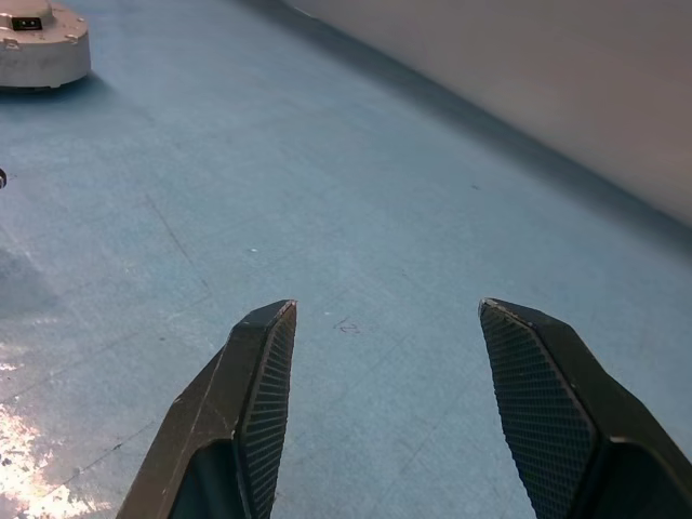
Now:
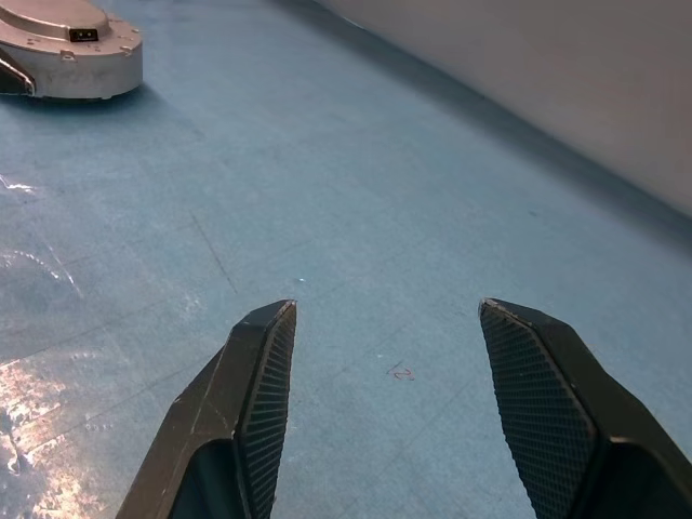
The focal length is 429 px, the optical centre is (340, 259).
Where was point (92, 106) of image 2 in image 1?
[40, 95]
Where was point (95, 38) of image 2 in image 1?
[39, 26]
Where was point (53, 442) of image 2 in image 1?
[19, 396]
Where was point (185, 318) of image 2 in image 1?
[142, 286]
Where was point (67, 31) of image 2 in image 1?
[9, 20]
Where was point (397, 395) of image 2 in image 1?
[343, 345]
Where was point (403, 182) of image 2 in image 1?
[352, 161]
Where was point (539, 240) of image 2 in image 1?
[478, 210]
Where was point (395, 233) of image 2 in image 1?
[343, 206]
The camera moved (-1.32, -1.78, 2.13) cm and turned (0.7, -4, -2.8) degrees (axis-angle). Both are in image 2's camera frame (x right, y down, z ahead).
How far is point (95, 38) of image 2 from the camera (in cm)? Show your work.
Same point in image 1: (39, 26)
Lens distortion: small
Without the rotation = (39, 26) rotated by (-0.7, 4, 2.8) degrees = (94, 30)
Disparity in y = 30 - 38 = -8 px, too small to triangulate
Depth ≈ 31.7 cm
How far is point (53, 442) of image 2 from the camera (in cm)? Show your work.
Same point in image 1: (19, 396)
Lens distortion: small
Without the rotation = (19, 396) rotated by (-0.7, 4, 2.8) degrees = (56, 381)
Disparity in y = 381 - 442 = -61 px
Pixels from centre = 381 - 259 = 122 px
Depth = (focal length × move down - pixels from centre × move ahead) / disparity = (429 × (-1.78) - 122 × 2.13) / (-61) = (-763.62 - 259.86) / (-61) = -1023.48 / (-61) = 16.8 cm
